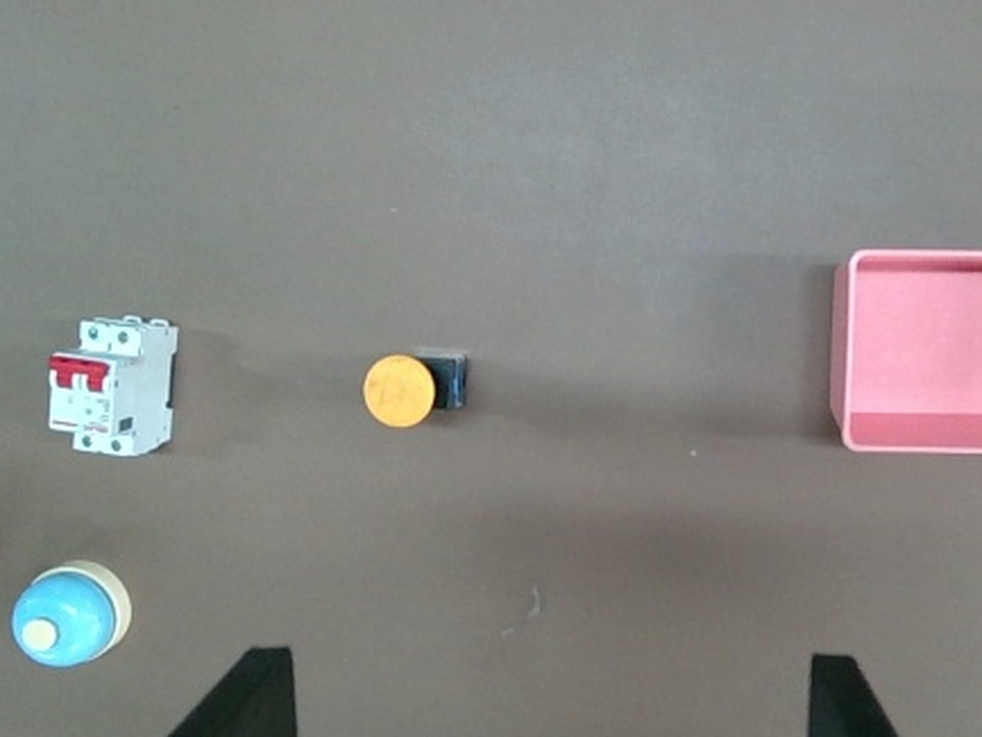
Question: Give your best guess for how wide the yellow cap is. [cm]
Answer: About 4 centimeters

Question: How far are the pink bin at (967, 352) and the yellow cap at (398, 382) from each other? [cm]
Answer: About 34 centimeters

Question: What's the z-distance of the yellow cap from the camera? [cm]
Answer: About 47 centimeters

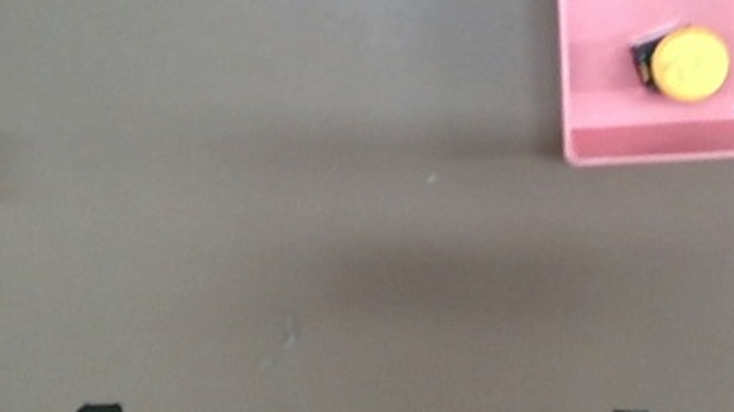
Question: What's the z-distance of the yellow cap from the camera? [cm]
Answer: About 43 centimeters

